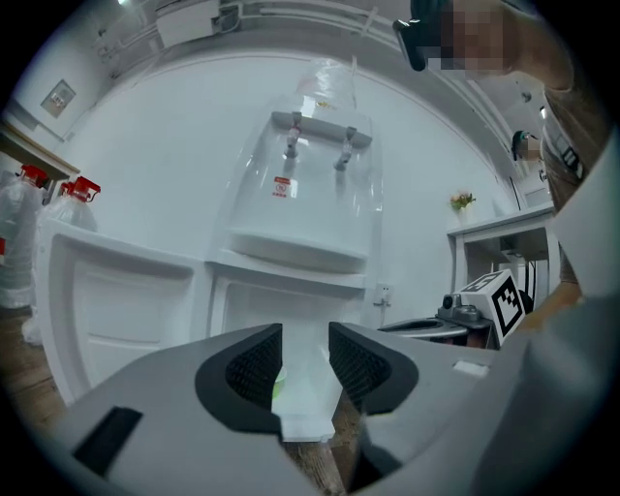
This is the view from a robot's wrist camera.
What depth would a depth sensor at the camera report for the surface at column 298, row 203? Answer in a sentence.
In this image, the depth of the surface at column 298, row 203 is roughly 27.1cm.
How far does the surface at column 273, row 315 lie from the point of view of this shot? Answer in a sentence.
From the viewpoint of this photo, the surface at column 273, row 315 is 39.3cm away.
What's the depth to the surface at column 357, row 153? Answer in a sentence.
The camera sees the surface at column 357, row 153 at a depth of 31.2cm.
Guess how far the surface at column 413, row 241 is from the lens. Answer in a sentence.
The camera sees the surface at column 413, row 241 at a depth of 61.0cm.
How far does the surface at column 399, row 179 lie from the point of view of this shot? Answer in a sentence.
The camera depth at the surface at column 399, row 179 is 65.2cm.
